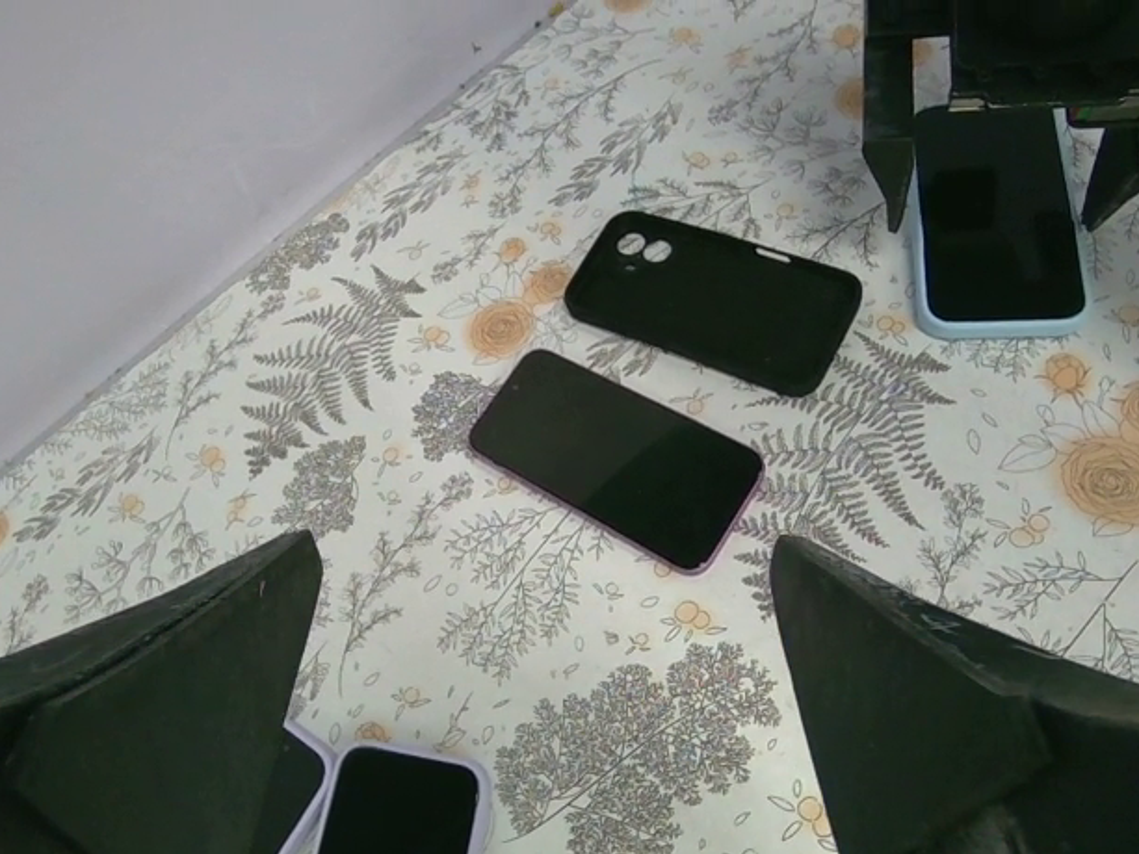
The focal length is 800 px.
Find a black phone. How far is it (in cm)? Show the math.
Location: (636, 465)
Opposite edges: (582, 512), (647, 399)
Apparent size = sqrt((647 - 582)^2 + (512 - 399)^2) = 130 px
True size ≈ 6.8 cm
Depth = focal length * true size / apparent size = 800 * 6.8 / 130 = 41.8 cm
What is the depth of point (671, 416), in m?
0.407
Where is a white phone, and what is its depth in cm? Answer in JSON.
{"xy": [405, 812], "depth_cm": 35.3}
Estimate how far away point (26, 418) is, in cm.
53.4
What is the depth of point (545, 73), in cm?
55.9
